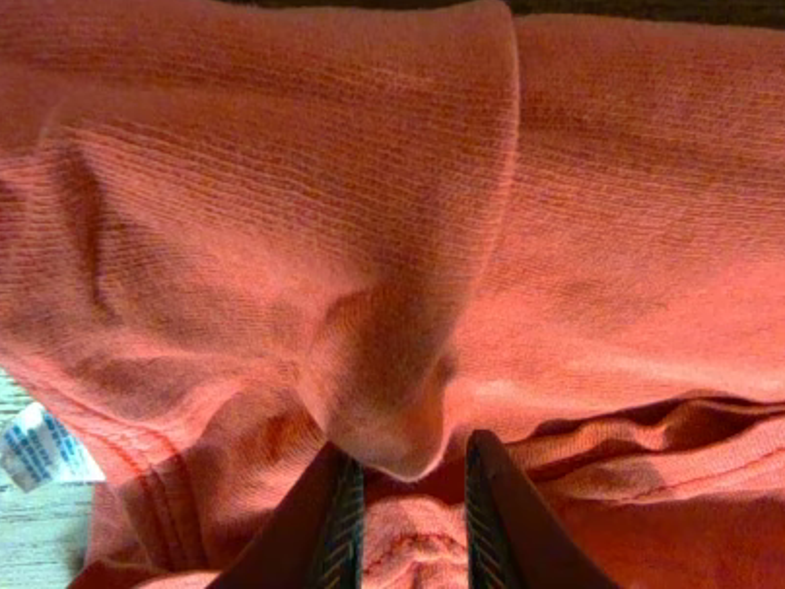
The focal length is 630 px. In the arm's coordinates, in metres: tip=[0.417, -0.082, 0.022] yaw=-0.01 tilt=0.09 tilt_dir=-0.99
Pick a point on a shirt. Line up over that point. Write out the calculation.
Shirt: pixel (377, 415)
Going straight down, the gripper lands at: (412, 463)
Error right in the image ≈ -0.005 m
Error up in the image ≈ 0.016 m
Image right, in the arm's axes = (cos(yaw), sin(yaw)) = (cos(-0.01), sin(-0.01)) = (1.000, -0.010)
Image up, in the arm's axes = (-sin(yaw), cos(yaw)) = (0.010, 1.000)
Move = error right × image right + error up × image up = -0.005 × (1.000, -0.010) + 0.016 × (0.010, 1.000) = (-0.005, 0.016) m
Target = tip + move = (0.417, -0.082) + (-0.005, 0.016) = (0.412, -0.066) m
Length of the move = √((-0.005)² + 0.016²) = 0.017 m
Already lined up (within 0.02 m)? 0.017 < 0.02, so yes
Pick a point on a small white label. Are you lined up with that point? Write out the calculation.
Small white label: pixel (43, 450)
Going straight down, the gripper lands at: (412, 463)
Error right in the image ≈ -0.066 m
Error up in the image ≈ -0.013 m, ignoring height (the point only appears above the landing spot because of the viewpoint)
Image right, in the arm's axes = (cos(yaw), sin(yaw)) = (cos(-0.01), sin(-0.01)) = (1.000, -0.010)
Image up, in the arm's axes = (-sin(yaw), cos(yaw)) = (0.010, 1.000)
Move = error right × image right + error up × image up = -0.066 × (1.000, -0.010) + (-0.013) × (0.010, 1.000) = (-0.066, -0.012) m
Target = tip + move = (0.417, -0.082) + (-0.066, -0.012) = (0.351, -0.094) m
Length of the move = √((-0.066)² + (-0.012)²) = 0.067 m
Lined up (within 0.02 m)? 0.067 ≥ 0.02, so no
